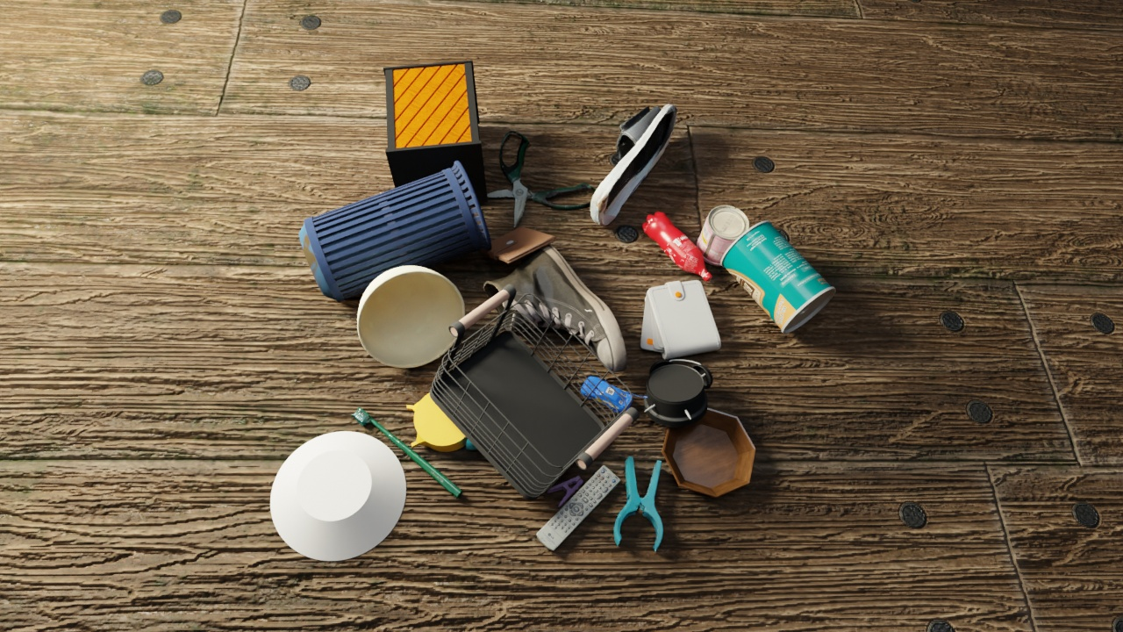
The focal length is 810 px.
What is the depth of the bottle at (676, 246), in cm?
126.9
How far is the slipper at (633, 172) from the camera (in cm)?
131.8
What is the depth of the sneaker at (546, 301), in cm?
116.0
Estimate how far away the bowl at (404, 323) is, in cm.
113.4
